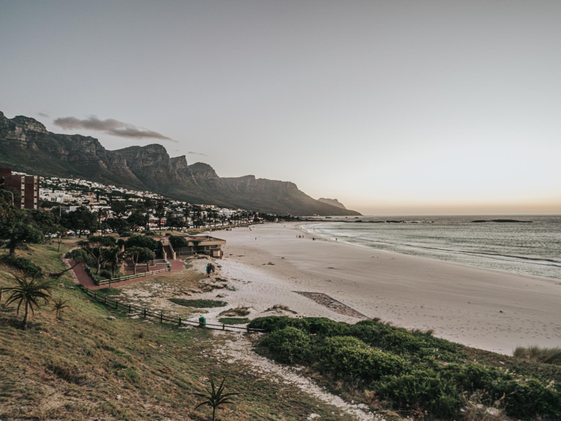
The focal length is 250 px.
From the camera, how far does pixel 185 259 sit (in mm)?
36859

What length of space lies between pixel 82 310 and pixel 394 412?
1581 cm

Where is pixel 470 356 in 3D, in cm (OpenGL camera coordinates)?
(925, -714, -1234)

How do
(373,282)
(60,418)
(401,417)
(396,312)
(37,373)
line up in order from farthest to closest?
(373,282) → (396,312) → (401,417) → (37,373) → (60,418)

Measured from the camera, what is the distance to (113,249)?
86.3 feet

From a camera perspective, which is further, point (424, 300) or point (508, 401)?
point (424, 300)

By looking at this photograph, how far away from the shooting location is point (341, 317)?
19.8m

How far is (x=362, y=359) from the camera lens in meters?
11.0

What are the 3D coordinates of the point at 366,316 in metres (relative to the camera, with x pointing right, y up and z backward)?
(6.99, -8.63, -20.57)

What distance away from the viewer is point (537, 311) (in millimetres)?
21317

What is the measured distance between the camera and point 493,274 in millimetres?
33984

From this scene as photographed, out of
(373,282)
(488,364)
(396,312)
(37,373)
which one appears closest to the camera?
(37,373)

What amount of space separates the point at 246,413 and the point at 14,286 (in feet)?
52.6

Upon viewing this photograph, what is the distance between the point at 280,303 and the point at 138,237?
70.5ft

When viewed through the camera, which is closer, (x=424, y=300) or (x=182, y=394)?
(x=182, y=394)

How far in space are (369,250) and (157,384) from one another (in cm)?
5410

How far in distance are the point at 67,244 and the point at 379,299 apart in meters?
45.5

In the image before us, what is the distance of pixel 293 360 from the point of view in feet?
39.1

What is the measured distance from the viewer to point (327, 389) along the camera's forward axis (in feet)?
32.5

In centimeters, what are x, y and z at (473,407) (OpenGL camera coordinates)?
(649, -666, -853)

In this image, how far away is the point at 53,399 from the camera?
6174 millimetres

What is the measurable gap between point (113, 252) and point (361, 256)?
4076 cm

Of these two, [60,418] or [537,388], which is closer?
[60,418]
